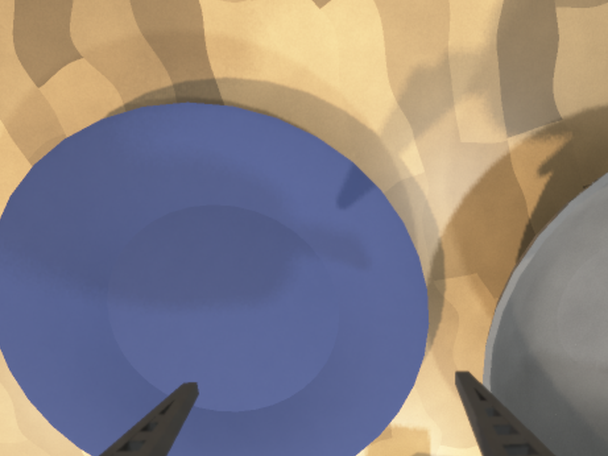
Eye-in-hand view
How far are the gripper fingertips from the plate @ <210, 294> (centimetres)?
9.9 cm.
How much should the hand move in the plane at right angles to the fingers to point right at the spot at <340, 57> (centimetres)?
Right 0.3 cm, then up 9.8 cm.
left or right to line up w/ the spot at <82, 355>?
Left.
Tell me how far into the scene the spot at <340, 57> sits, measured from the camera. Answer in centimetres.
16.7 cm.
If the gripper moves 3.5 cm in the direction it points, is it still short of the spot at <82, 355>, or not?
Yep.
